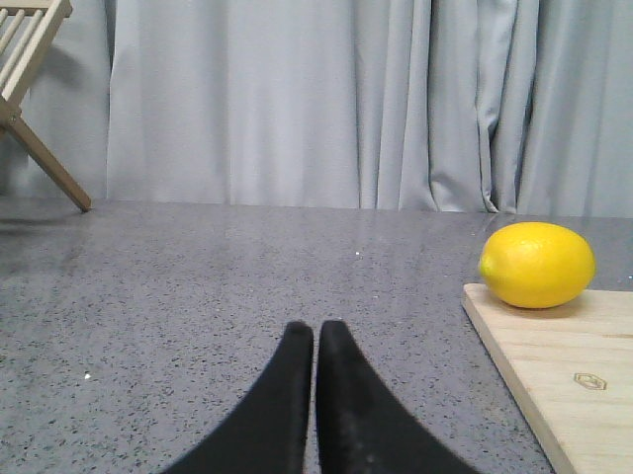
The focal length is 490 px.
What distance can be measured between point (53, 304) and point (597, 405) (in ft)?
1.261

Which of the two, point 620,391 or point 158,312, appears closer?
point 620,391

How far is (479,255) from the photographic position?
1.769ft

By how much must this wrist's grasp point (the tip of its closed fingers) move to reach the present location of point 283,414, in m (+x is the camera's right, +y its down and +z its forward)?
(-0.005, -0.003, -0.041)

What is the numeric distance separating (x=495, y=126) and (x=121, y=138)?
526 mm

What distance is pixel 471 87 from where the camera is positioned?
26.04 inches

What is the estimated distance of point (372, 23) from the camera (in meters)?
0.672

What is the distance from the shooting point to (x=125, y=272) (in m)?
0.466

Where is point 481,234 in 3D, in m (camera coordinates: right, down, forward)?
(0.208, 0.022, 0.619)

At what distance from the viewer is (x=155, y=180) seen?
0.717 metres

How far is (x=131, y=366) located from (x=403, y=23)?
1.760 feet

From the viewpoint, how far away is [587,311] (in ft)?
1.210

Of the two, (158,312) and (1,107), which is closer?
(158,312)

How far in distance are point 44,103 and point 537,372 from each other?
0.693 m

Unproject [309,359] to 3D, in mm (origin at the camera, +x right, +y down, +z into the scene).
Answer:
(-2, 27, 93)

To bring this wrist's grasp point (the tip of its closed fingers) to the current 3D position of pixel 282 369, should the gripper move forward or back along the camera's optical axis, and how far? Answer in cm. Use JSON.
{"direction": "back", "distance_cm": 2.8}

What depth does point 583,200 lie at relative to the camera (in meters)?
0.743

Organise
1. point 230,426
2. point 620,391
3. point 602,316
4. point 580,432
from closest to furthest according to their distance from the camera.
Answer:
point 230,426
point 580,432
point 620,391
point 602,316

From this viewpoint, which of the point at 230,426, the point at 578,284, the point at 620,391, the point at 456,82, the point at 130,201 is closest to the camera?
the point at 230,426

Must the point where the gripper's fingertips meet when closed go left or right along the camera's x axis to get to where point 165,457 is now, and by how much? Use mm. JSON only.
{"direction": "left", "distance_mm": 73}

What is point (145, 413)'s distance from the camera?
269mm

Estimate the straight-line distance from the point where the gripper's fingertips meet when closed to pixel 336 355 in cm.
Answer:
2.4

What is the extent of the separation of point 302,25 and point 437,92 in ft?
0.680

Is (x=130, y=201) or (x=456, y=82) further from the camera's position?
(x=130, y=201)

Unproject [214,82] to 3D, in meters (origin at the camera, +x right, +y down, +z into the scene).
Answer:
(-0.144, -0.189, 0.686)

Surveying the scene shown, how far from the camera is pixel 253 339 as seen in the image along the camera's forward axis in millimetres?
349

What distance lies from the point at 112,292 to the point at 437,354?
0.272 meters
